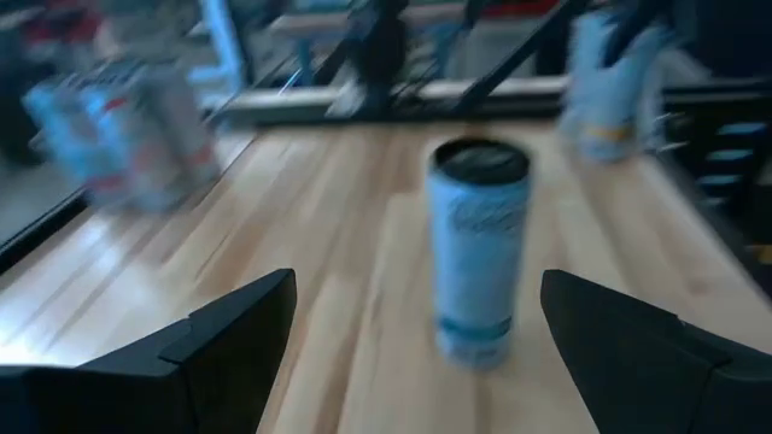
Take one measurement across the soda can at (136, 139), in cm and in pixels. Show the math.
Real size ≈ 5.7 cm
Opposite edges: (114, 151), (161, 127)
Size in pixels = √((161 − 114)² + (151 − 127)²) = 53 px
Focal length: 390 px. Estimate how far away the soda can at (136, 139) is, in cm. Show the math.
Depth = focal length × real size / size in pixels = 390 × 5.7 / 53 = 41.9 cm
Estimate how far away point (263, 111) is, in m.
0.705
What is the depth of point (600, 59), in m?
0.437
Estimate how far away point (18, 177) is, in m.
2.780
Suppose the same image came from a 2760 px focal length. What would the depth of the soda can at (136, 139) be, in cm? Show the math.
Depth = focal length × real size / size in pixels = 2760 × 5.7 / 53 = 296.8 cm
